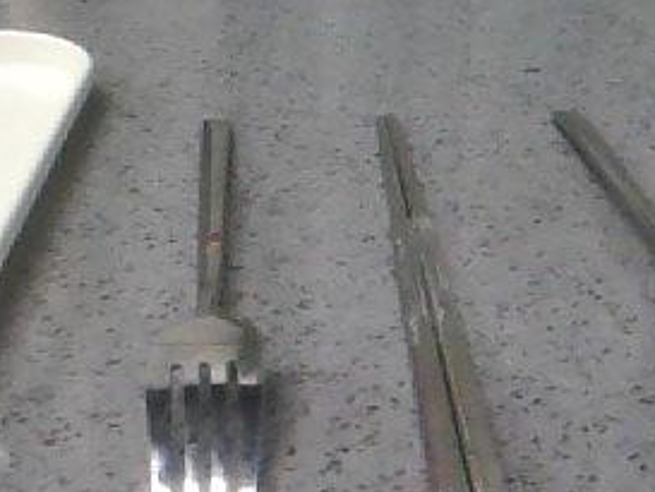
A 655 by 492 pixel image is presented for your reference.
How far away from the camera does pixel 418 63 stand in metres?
0.422

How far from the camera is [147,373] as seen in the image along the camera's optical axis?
254mm

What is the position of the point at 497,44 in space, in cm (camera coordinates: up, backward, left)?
(7.4, -43.9, -6.3)

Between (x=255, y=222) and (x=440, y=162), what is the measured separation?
65 mm

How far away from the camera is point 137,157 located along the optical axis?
1.156ft

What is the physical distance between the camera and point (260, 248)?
0.303 meters

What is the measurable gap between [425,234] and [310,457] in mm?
88

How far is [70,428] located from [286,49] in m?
0.230

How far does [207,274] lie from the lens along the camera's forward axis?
11.20 inches

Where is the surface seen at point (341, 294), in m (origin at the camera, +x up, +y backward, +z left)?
(-0.012, -0.283, -0.003)

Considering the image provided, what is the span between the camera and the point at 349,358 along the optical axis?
25.9 centimetres

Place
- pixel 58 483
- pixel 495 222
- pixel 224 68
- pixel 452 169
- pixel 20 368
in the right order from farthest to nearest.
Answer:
pixel 224 68 > pixel 452 169 > pixel 495 222 > pixel 20 368 > pixel 58 483

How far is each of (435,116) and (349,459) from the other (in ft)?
0.576

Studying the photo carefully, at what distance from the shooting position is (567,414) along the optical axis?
0.240 metres

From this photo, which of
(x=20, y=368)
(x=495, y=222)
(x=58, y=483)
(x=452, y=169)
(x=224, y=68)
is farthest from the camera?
(x=224, y=68)

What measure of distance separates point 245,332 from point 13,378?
0.165 ft

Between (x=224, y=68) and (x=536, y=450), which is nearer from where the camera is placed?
(x=536, y=450)

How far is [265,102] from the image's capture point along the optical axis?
39.0 cm

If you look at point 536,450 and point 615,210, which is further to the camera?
point 615,210

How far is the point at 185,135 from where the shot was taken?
0.367m

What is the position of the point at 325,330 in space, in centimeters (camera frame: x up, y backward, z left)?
(-1.9, -26.9, 0.1)

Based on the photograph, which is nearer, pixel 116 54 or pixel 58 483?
pixel 58 483

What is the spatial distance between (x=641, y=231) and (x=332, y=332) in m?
0.092
